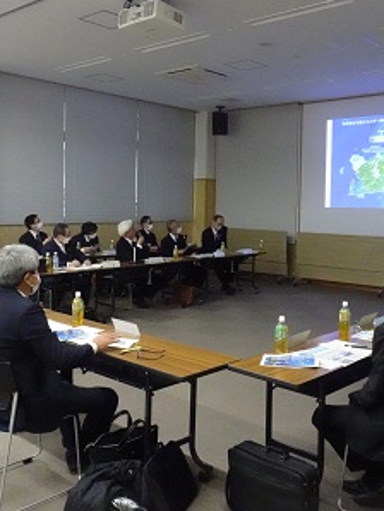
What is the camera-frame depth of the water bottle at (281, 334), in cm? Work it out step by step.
Edges: (281, 315), (280, 353)
Real size parallel to the image plane ≈ 21.7 cm
Size in the image = sqrt((281 - 280)^2 + (353 - 315)^2) = 38 px
Focal length ≈ 530 px
Distance = focal length * real size / size in the image = 530 * 21.7 / 38 = 302.7 cm
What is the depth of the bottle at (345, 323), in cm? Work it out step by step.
Edges: (344, 300), (344, 340)
Real size parallel to the image plane ≈ 24.7 cm
Size in the image = 340 - 300 = 40 px
Distance = focal length * real size / size in the image = 530 * 24.7 / 40 = 327.3 cm
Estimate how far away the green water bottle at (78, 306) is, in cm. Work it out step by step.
Edges: (78, 290), (78, 326)
Real size parallel to the image plane ≈ 24.0 cm
Size in the image = 326 - 290 = 36 px
Distance = focal length * real size / size in the image = 530 * 24.0 / 36 = 353.3 cm
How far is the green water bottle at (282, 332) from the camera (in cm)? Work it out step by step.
Edges: (281, 315), (280, 353)
Real size parallel to the image plane ≈ 21.7 cm
Size in the image = sqrt((281 - 280)^2 + (353 - 315)^2) = 38 px
Distance = focal length * real size / size in the image = 530 * 21.7 / 38 = 302.7 cm
